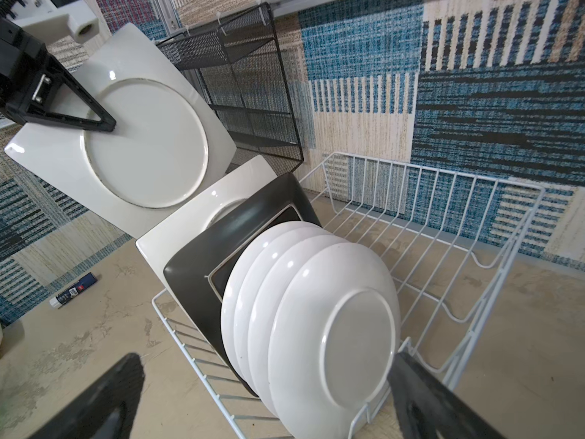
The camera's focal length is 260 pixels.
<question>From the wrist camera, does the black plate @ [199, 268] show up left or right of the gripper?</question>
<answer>That's left.</answer>
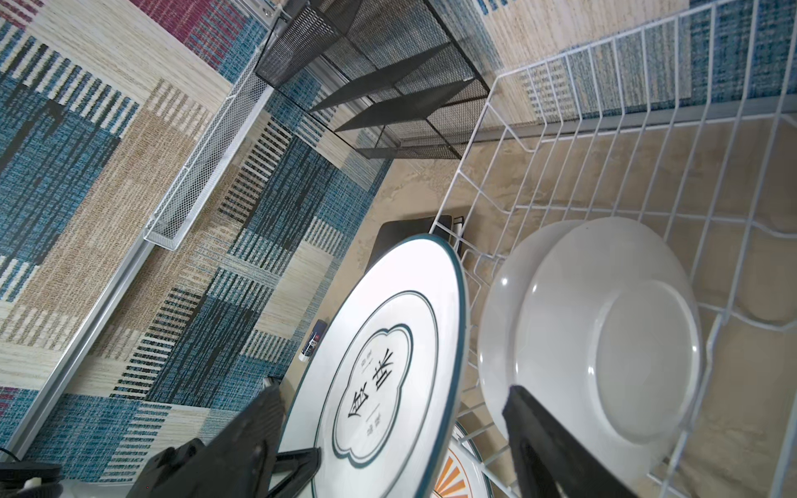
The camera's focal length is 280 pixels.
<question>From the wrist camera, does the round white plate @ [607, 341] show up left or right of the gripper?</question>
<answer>That's right.</answer>
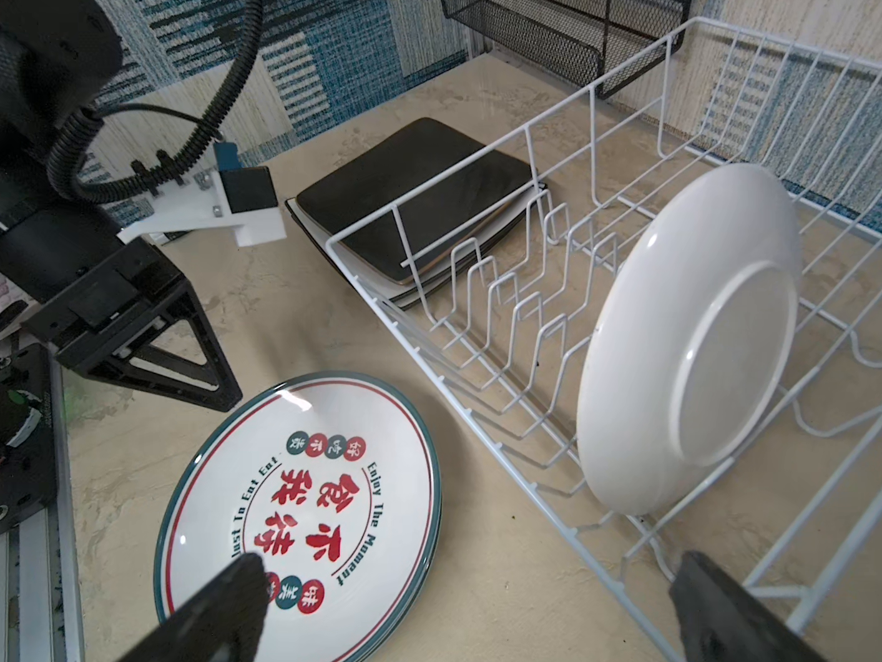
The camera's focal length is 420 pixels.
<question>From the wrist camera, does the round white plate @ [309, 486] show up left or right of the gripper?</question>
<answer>That's left.</answer>
